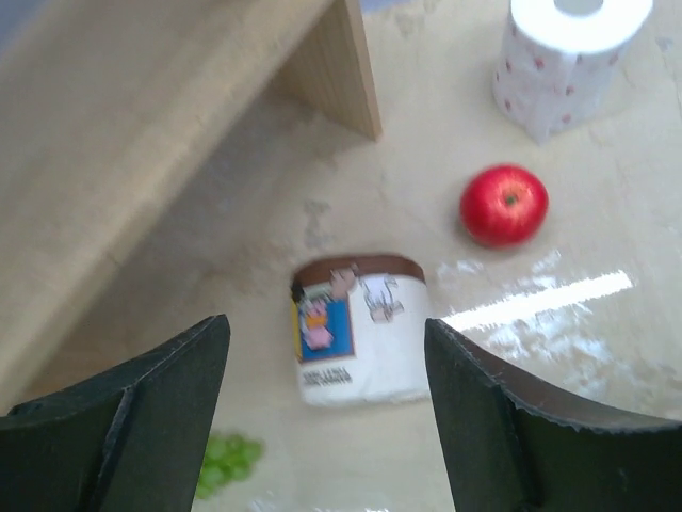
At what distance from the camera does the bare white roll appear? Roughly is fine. approx. 34 centimetres
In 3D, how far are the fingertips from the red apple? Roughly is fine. approx. 26 centimetres
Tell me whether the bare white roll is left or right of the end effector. right
